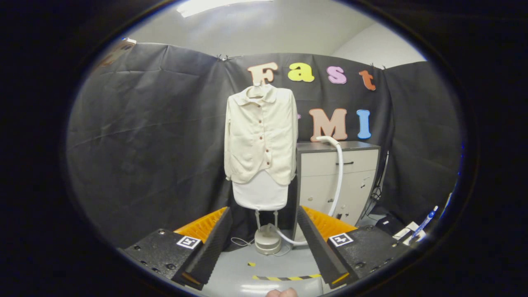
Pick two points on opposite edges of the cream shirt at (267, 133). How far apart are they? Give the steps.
True span ≈ 42.0 cm
Edge pixels: (225, 132), (297, 135)
Span in the image = √((297 − 225)² + (135 − 132)²) = 72 px
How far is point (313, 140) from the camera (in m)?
1.07
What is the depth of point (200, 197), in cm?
76.6
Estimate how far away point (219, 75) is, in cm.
91.1
